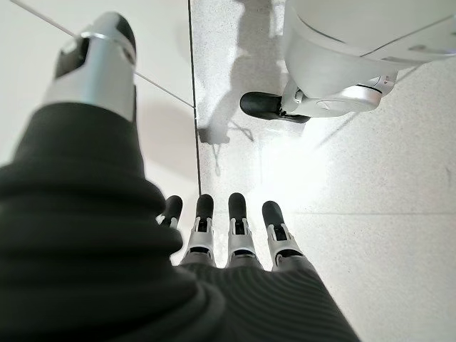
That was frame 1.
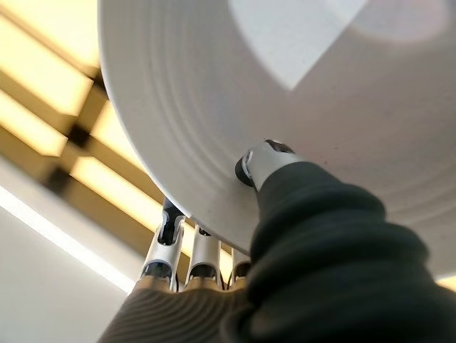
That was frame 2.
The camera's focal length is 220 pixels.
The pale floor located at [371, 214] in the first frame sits 59.0 centimeters from the camera.
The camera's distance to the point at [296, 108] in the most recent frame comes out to 14.0 centimeters.
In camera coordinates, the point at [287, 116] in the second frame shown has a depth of 14.1 centimeters.
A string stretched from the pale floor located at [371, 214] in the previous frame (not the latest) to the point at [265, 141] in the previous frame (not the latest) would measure 32.6 centimeters.
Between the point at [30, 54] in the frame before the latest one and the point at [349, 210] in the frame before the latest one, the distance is 68.3 centimeters.
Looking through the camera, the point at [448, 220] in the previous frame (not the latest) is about 57.0 centimeters away.
